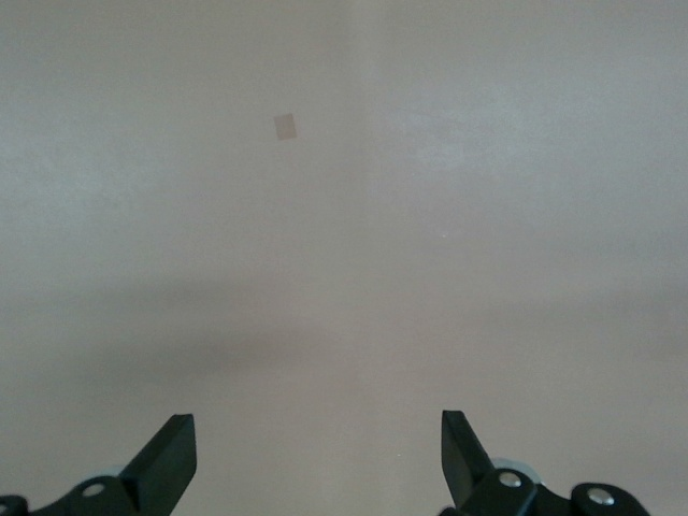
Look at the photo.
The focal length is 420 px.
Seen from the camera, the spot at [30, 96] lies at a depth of 49.0 cm.
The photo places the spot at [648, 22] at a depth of 51.0 cm.
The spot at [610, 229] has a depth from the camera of 54.8 cm.
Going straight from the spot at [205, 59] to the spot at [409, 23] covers 24.7 cm.
